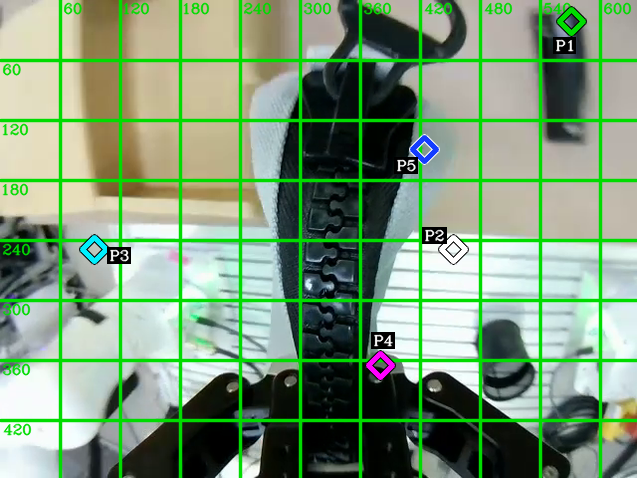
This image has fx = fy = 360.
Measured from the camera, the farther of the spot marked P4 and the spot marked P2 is the spot marked P2.
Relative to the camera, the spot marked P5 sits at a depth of 9 centimetres.
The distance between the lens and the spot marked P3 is 176 centimetres.
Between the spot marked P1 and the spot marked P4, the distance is 33 centimetres.
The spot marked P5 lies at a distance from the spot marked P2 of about 42 centimetres.
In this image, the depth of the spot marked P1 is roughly 22 centimetres.
